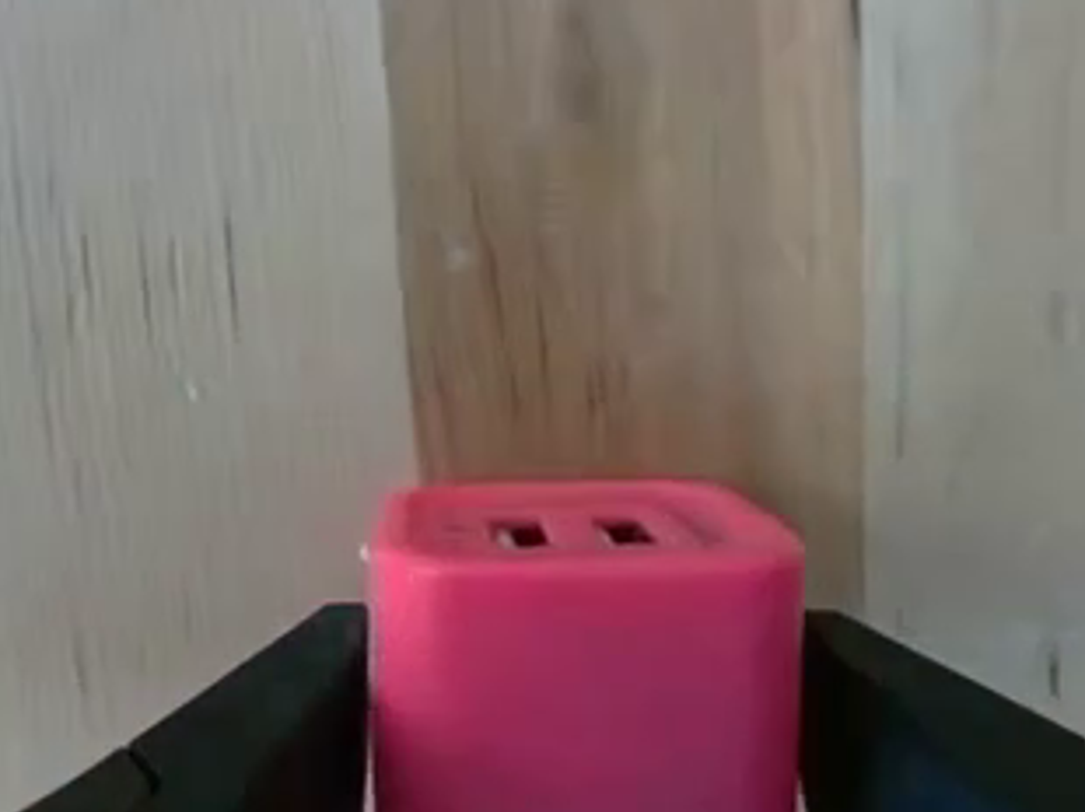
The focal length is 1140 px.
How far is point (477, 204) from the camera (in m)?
0.105
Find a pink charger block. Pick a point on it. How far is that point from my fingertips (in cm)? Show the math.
Where the fingertips would meet: at (581, 679), depth ≈ 11.0 cm
Pink charger block: at (582, 600), depth ≈ 8.1 cm
Ahead = object depth - fingertip depth = 8.1 - 11.0 = -2.9 cm
Right of the fingertips ≈ -0.3 cm
Down from the fingertips ≈ -1.1 cm
Straight-line distance = sqrt(ahead^2 + right^2 + down^2) = sqrt((-2.9)^2 + (-0.3)^2 + (-1.1)^2) = 3.1 cm
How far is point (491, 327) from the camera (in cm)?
10.8
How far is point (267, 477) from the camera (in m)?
0.109
